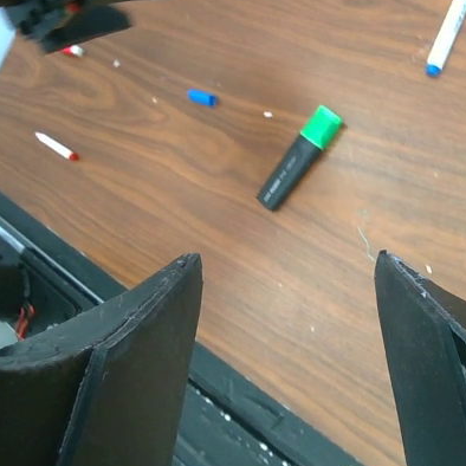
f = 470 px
Suppose the green-capped black marker at pixel x=324, y=122 was accidentally set down in the blue cap at pixel x=199, y=96's spot. To return it, should it go left or right in this view?
1. left 2. right
Answer: 2. right
With zero at the image's left edge, would a horizontal ruler reading at the green-capped black marker at pixel x=324, y=122 exceed one at the blue cap at pixel x=199, y=96?
1. no 2. yes
Answer: 2. yes
